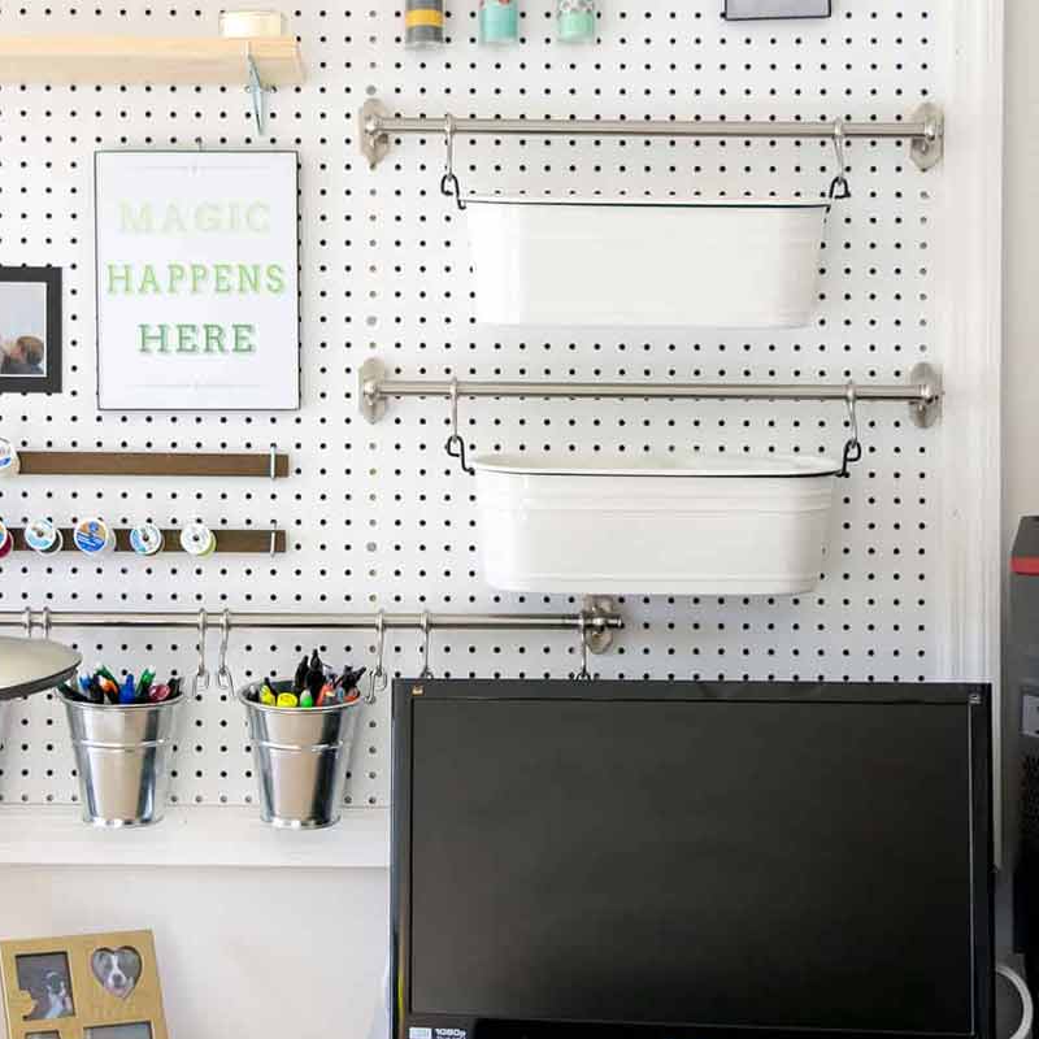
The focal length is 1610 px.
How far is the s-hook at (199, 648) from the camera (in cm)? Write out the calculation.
Endpoints: (204, 609), (196, 695)
Real span: about 9.1 cm
Span in the image = sqrt((204 - 196)^2 + (695 - 609)^2) = 86 px
Distance from the camera = focal length * real span / span in the image = 1610 * 9.1 / 86 = 170.4 cm
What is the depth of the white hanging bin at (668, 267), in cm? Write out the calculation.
Endpoints: (471, 267), (822, 267)
Real span: about 34.3 cm
Span in the image = 822 - 471 = 351 px
Distance from the camera = focal length * real span / span in the image = 1610 * 34.3 / 351 = 157.3 cm
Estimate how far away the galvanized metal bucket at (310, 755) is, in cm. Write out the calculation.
Endpoints: (302, 707), (302, 831)
Real span: about 12.2 cm
Span in the image = 831 - 707 = 124 px
Distance from the camera = focal length * real span / span in the image = 1610 * 12.2 / 124 = 158.4 cm
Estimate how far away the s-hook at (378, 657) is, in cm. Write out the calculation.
Endpoints: (381, 611), (375, 702)
Real span: about 9.6 cm
Span in the image = sqrt((381 - 375)^2 + (702 - 611)^2) = 91 px
Distance from the camera = focal length * real span / span in the image = 1610 * 9.6 / 91 = 169.8 cm
